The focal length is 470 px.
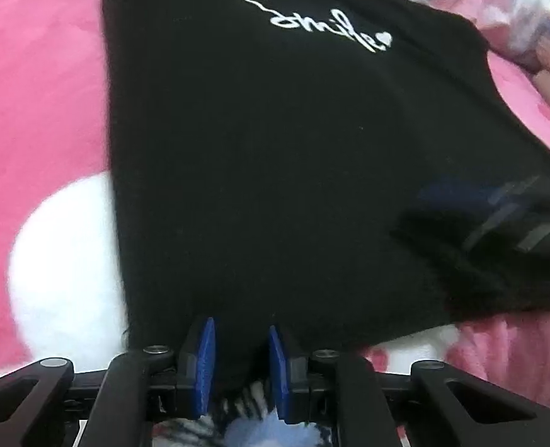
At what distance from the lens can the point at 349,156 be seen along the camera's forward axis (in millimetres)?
262

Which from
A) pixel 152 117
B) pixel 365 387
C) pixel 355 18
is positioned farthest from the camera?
pixel 355 18

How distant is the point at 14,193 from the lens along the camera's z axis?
15.1 centimetres

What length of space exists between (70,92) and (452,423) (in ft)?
0.684

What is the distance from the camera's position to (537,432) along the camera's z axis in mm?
66

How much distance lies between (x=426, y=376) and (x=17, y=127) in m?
0.179

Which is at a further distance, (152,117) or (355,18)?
(355,18)

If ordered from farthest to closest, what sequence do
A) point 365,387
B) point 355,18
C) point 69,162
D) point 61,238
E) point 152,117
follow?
point 355,18, point 152,117, point 69,162, point 61,238, point 365,387

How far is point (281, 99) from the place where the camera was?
27.9 centimetres

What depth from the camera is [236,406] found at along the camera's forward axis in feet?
0.437

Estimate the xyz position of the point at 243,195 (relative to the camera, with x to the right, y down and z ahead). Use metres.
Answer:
(-0.013, -0.012, 0.200)

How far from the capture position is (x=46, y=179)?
162mm

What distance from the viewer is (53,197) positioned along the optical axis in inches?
6.22

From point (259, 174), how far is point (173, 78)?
0.267ft

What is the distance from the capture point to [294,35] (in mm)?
373

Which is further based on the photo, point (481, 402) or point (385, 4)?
point (385, 4)

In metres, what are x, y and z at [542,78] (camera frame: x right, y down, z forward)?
(0.486, -0.257, 0.718)

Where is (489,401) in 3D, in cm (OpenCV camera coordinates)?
(4.4, 3.6, 8.2)

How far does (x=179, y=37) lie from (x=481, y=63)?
413mm

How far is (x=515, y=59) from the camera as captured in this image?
0.756 metres

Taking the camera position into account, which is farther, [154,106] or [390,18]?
[390,18]

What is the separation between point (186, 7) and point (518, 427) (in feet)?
1.148

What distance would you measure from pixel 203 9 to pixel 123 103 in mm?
168
